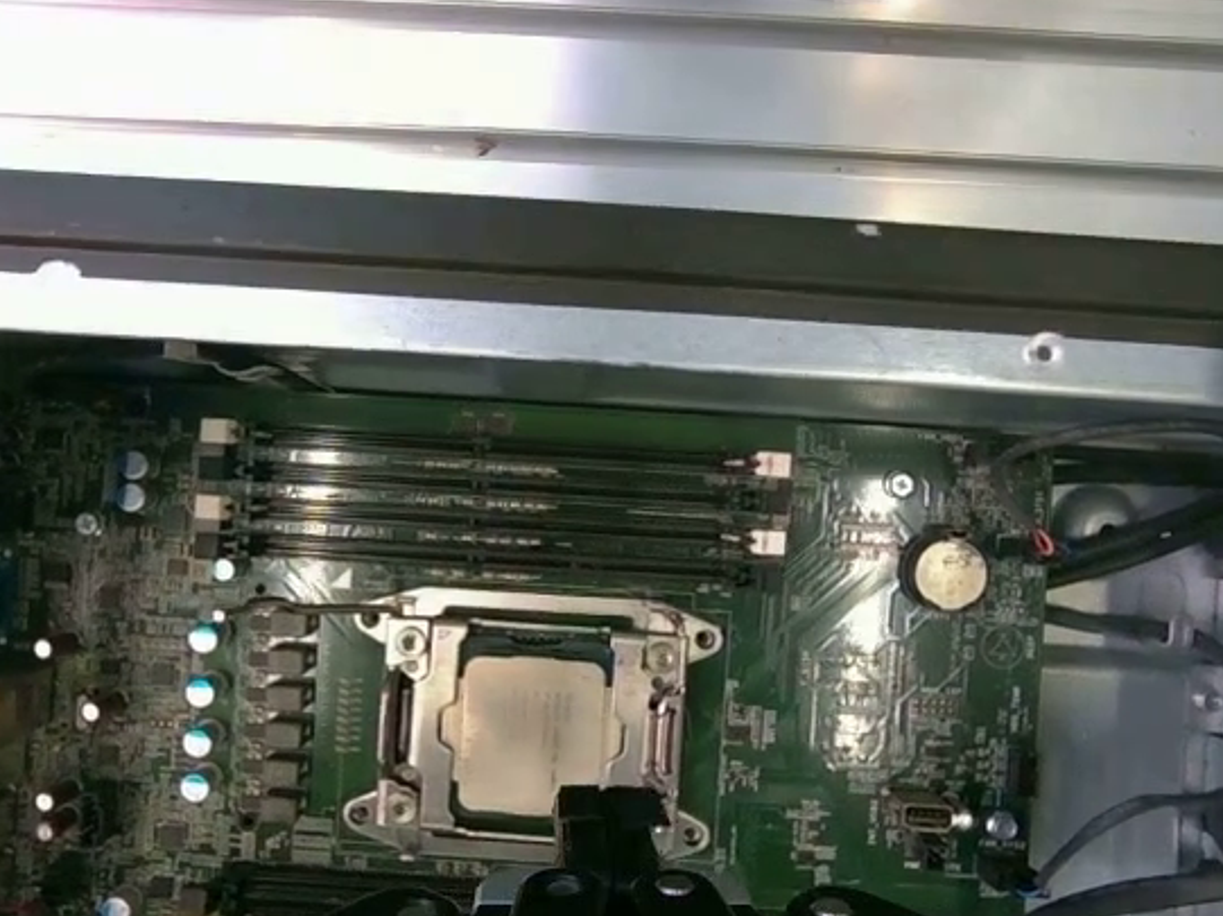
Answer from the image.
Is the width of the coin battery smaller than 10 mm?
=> No.
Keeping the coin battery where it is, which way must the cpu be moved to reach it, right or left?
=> Right.
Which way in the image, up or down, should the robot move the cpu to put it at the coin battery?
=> Up.
